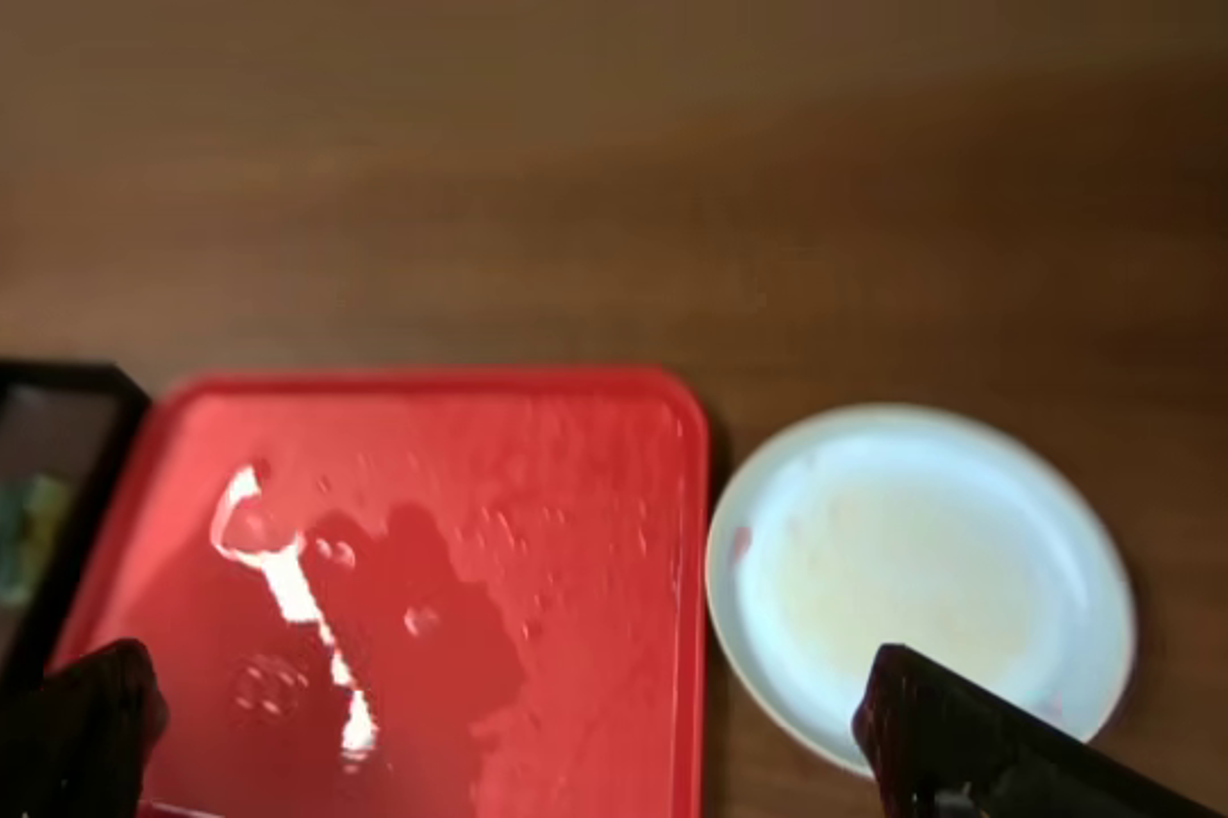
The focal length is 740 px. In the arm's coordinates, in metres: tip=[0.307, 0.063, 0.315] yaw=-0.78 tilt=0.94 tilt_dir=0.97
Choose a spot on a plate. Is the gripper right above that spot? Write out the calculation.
Plate: at (917, 566)
Where the gripper would land: (660, 767)
Error right in the image: about 0.140 m
Error up in the image: about 0.093 m
Image right, in the arm's axes = (cos(yaw), sin(yaw)) = (cos(-0.78), sin(-0.78)) = (0.711, -0.703)
Image up, in the arm's axes = (-sin(yaw), cos(yaw)) = (0.703, 0.711)
Move = error right * image right + error up * image up = 0.140 * (0.711, -0.703) + 0.093 * (0.703, 0.711) = (0.165, -0.032) m
Target = tip + move = (0.307, 0.063) + (0.165, -0.032) = (0.472, 0.031) m
Length of the move = sqrt(0.165^2 + (-0.032)^2) = 0.168 m
Lined up (within 0.02 m)? 0.168 >= 0.02, so no
